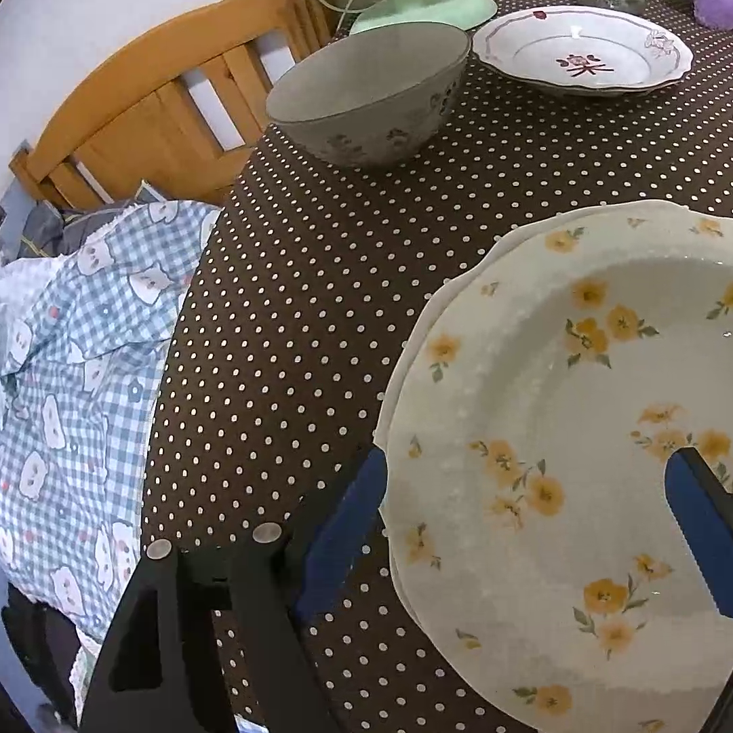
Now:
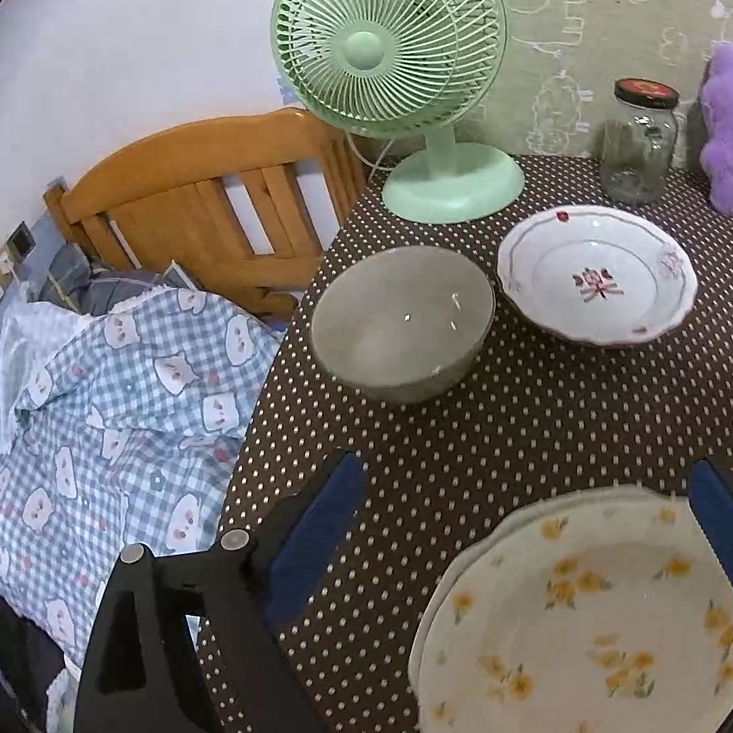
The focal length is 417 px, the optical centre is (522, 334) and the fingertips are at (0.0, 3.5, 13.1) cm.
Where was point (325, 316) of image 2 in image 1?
[288, 86]
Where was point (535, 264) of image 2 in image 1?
[514, 52]
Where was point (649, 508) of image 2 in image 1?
[685, 219]
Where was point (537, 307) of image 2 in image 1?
[519, 71]
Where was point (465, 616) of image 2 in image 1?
[447, 373]
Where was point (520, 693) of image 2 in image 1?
[545, 505]
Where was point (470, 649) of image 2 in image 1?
[457, 429]
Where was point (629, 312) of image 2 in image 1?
[622, 81]
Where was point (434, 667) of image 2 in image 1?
[405, 463]
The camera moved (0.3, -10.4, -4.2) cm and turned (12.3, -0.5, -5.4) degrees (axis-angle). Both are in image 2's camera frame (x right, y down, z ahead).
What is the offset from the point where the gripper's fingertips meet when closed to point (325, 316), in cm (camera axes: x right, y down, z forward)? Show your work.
Match in image 1: (288, 86)
Lens distortion: too large to triangulate
Depth ≈ 26.6 cm
Right of the camera ≈ -13.7 cm
Down from the camera ≈ -1.2 cm
Offset = (right, down, depth) - fingertips = (-13.7, -1.2, 26.6) - (0.0, 3.5, 13.1) = (-13.7, -4.7, 13.5) cm
Between the fingers? no
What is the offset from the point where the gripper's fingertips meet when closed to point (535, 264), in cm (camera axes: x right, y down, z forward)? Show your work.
Match in image 1: (514, 52)
Lens distortion: too large to triangulate
Depth ≈ 38.0 cm
Right of the camera = (x - centre x) * depth / focal length = (535 - 522) * 38.0 / 417 = 1.2 cm
Down from the camera = (y - centre y) * depth / focal length = (264 - 334) * 38.0 / 417 = -6.4 cm
Offset = (right, down, depth) - fingertips = (1.2, -6.4, 38.0) - (0.0, 3.5, 13.1) = (1.2, -9.9, 24.9) cm
Between the fingers? no
